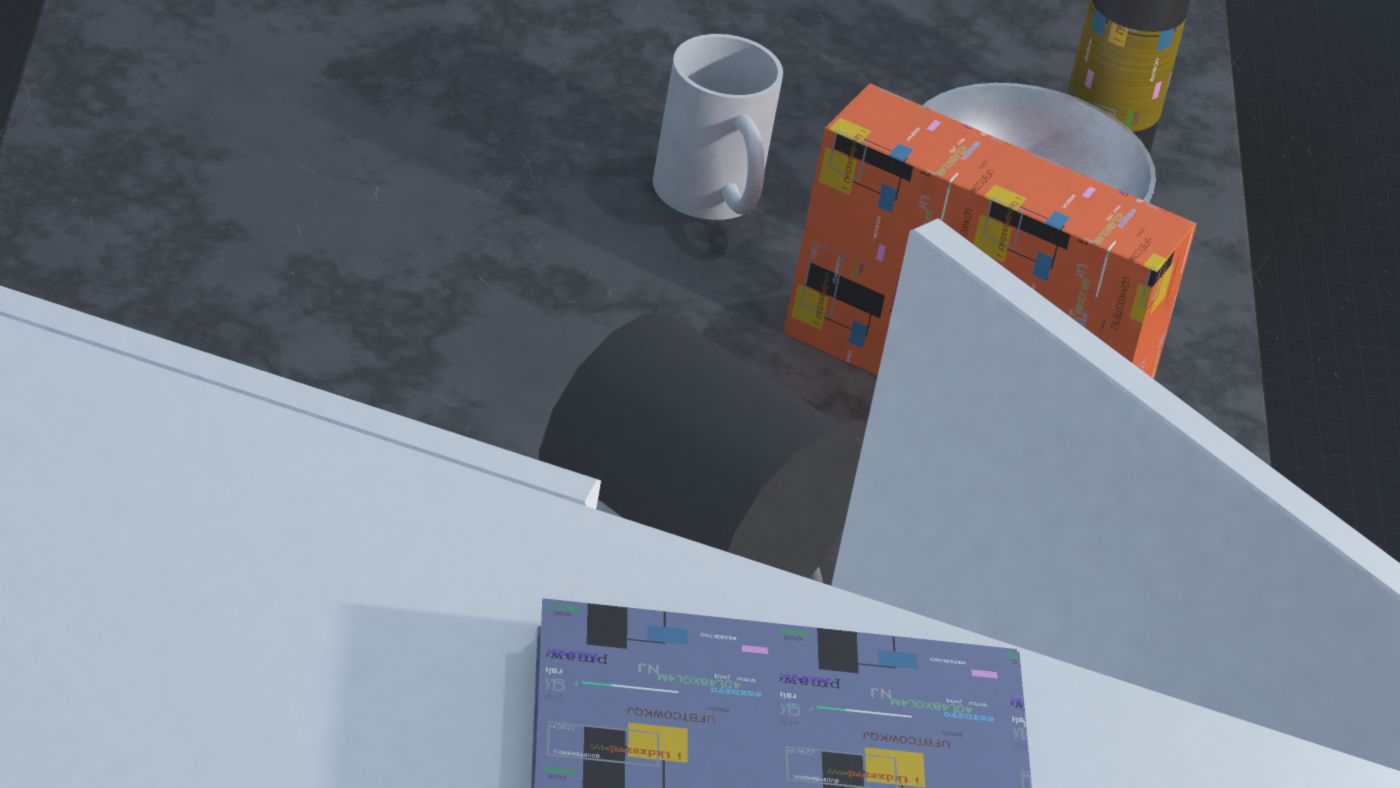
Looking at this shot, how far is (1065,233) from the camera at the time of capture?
7.555 ft

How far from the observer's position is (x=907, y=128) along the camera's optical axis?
235.7 centimetres

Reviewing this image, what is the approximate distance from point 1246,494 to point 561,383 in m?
1.031

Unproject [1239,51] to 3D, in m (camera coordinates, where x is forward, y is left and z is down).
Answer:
(3.956, -0.511, -0.325)

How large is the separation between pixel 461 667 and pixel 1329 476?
2.300m

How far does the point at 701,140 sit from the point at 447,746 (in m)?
1.287

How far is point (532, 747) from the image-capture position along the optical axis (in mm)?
1228

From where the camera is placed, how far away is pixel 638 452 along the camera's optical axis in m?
1.811

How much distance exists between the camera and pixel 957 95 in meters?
2.542

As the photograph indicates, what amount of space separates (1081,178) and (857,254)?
136 millimetres

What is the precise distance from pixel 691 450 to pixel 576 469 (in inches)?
2.35

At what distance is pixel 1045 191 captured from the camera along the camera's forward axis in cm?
232.8

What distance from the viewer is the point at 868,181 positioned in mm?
2351

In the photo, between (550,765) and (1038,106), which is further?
(1038,106)

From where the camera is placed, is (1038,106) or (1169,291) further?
(1038,106)

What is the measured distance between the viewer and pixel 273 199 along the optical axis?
97.18 inches

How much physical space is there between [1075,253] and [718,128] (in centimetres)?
27.1

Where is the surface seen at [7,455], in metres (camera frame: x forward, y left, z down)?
(1.294, 0.215, 0.019)

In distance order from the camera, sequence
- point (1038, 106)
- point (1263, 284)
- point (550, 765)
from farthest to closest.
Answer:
point (1263, 284) > point (1038, 106) > point (550, 765)

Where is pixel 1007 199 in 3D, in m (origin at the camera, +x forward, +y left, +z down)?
(2.317, -0.171, -0.108)

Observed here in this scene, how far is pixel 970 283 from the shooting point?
1443mm

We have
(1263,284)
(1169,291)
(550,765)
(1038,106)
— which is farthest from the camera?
(1263,284)

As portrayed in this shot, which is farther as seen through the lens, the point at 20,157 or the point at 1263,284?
the point at 1263,284
